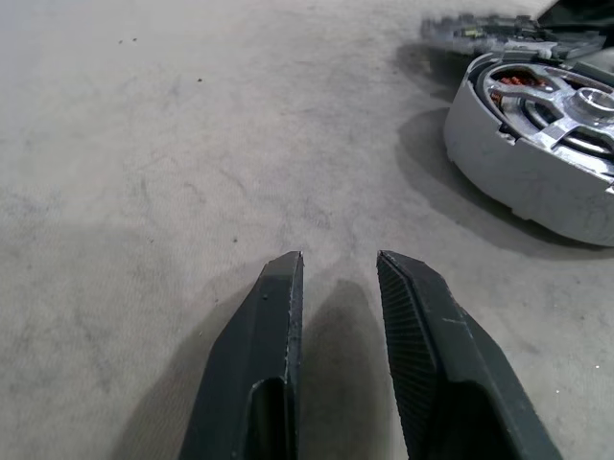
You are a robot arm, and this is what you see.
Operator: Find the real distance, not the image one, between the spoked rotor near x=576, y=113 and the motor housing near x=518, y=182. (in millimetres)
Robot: 35 mm
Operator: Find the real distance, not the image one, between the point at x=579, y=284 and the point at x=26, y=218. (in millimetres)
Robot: 159 mm
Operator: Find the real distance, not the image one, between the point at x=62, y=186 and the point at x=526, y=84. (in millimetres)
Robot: 163 mm
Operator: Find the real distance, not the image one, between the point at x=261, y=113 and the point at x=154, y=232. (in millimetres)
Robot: 68 mm
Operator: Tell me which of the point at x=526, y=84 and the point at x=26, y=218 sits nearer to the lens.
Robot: the point at x=26, y=218
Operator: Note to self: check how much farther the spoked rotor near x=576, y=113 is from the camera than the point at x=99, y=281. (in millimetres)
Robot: 31 mm
